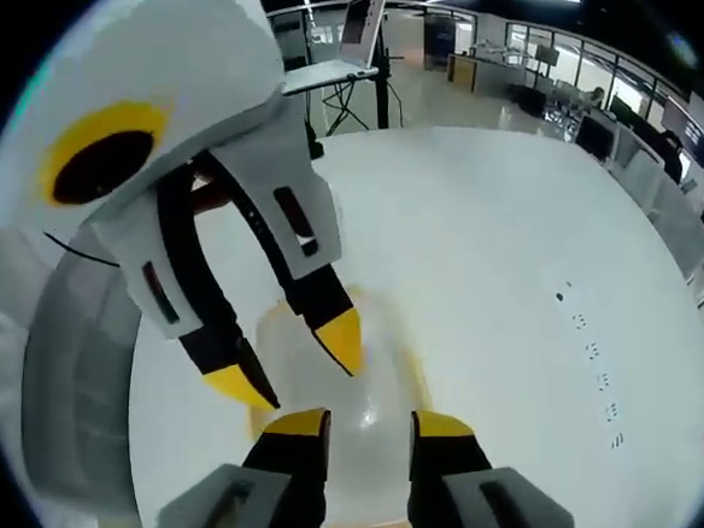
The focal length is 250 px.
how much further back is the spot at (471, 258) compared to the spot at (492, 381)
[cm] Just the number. 9.1
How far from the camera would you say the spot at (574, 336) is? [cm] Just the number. 20.5
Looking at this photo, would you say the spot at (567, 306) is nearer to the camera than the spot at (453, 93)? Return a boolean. true
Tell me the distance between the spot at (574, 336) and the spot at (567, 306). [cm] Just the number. 4.1
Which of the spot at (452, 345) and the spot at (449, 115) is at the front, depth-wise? spot at (452, 345)
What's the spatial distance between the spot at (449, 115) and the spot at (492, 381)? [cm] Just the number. 313.2
